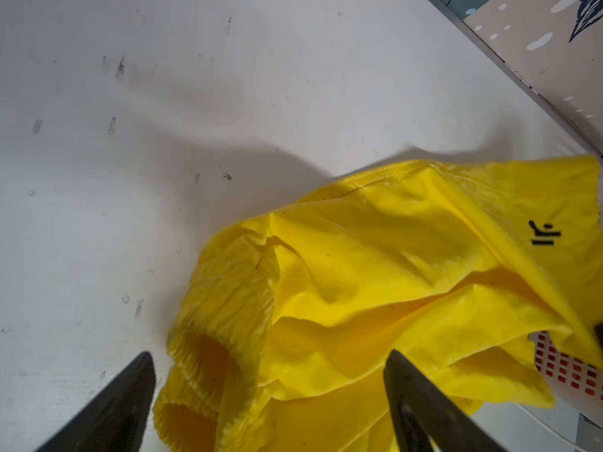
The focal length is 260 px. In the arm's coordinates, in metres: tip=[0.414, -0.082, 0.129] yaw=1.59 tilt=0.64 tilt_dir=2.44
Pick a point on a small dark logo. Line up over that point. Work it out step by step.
Small dark logo: at (547, 232)
Spot straight below the gripper: (196, 284)
Error right in the picture ≈ 0.372 m
Error up in the picture ≈ 0.029 m
Picture right, in the arm's axes = (cos(yaw), sin(yaw)) = (cos(1.59), sin(1.59)) = (-0.019, 1.000)
Picture up, in the arm's axes = (-sin(yaw), cos(yaw)) = (-1.000, -0.019)
Move = error right × picture right + error up × picture up = 0.372 × (-0.019, 1.000) + 0.029 × (-1.000, -0.019) = (-0.036, 0.371) m
New position = tip + move = (0.414, -0.082) + (-0.036, 0.371) = (0.378, 0.289) m
Distance to move = √((-0.036)² + 0.371²) = 0.373 m
Lined up before moving (within 0.02 m)? 0.373 ≥ 0.02, so no
